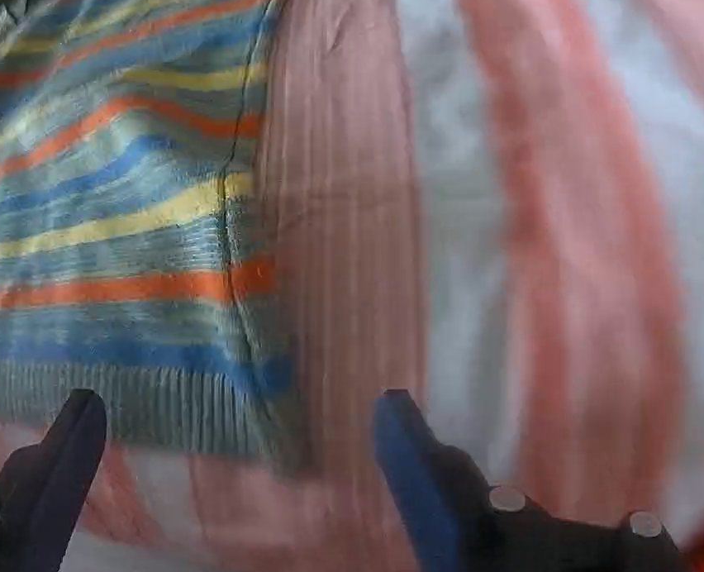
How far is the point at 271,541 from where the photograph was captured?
16.2 centimetres

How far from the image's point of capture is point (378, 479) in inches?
5.82

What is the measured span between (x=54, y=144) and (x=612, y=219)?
0.240 m

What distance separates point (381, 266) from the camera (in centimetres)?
15.8

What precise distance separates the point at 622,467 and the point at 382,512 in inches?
2.90

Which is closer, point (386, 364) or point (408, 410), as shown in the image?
point (408, 410)

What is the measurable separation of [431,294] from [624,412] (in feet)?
0.222

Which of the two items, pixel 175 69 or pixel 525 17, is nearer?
pixel 525 17

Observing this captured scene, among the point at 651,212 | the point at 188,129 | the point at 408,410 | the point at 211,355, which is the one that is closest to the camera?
the point at 408,410

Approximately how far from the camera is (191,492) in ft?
0.546

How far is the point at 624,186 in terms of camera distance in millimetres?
141

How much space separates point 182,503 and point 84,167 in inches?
5.92

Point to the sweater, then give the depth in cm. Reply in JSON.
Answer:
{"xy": [97, 194], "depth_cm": 19.4}

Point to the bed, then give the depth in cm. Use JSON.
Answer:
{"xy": [559, 112], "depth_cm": 15.7}

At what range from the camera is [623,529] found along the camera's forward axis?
0.074 metres

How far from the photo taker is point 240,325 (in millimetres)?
159

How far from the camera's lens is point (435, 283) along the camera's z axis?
0.151 m

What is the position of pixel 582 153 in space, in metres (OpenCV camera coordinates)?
(0.076, -0.041, 0.150)

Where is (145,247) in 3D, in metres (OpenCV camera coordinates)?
(-0.076, -0.014, 0.178)
